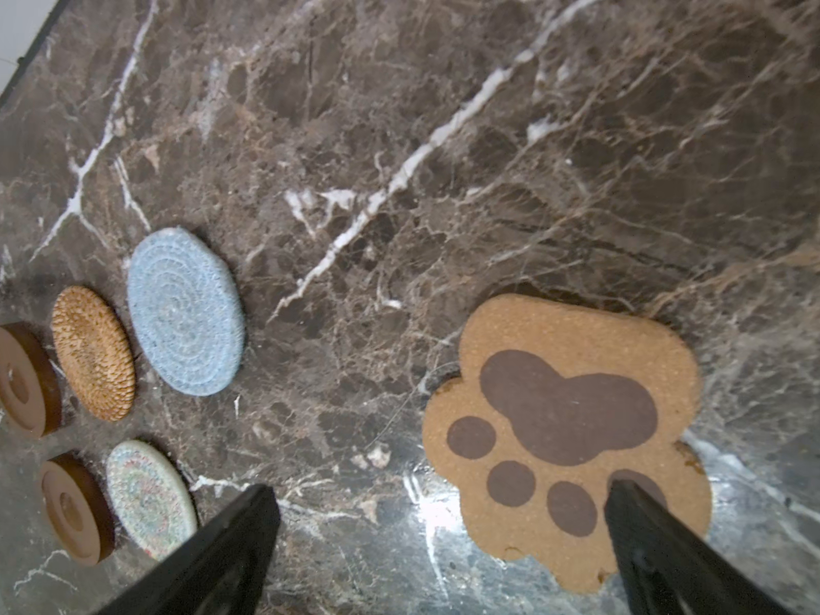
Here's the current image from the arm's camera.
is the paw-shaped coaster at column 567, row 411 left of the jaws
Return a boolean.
False

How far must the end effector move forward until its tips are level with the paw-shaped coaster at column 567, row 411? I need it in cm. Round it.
5cm ahead.

